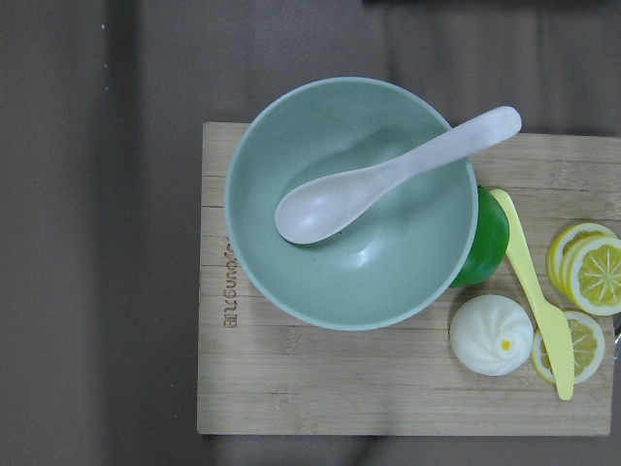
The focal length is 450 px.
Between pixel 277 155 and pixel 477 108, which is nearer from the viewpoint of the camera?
pixel 277 155

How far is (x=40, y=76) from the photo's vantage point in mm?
342

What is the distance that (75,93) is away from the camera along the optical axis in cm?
34.3

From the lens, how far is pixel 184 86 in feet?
1.133

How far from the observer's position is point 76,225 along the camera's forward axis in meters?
0.346

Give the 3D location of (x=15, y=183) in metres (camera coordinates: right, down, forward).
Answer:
(-0.228, -0.037, 0.344)

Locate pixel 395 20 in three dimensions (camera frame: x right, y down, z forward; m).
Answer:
(0.065, -0.164, 0.350)

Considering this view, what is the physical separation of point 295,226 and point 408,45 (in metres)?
0.182

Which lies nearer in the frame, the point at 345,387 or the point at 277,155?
the point at 277,155

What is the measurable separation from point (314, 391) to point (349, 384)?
2.7 centimetres

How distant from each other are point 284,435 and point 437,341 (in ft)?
0.463

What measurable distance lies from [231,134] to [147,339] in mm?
171

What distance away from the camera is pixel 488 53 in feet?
1.156

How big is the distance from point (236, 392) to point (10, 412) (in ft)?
0.587

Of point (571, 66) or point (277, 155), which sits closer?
point (277, 155)

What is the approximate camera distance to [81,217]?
1.135ft

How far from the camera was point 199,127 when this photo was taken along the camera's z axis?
1.136 ft

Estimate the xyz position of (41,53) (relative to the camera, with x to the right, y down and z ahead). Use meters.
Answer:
(-0.207, -0.136, 0.342)

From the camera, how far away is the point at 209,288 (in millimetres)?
337

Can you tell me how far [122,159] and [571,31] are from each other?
1.204ft

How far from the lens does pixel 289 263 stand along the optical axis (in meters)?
0.272
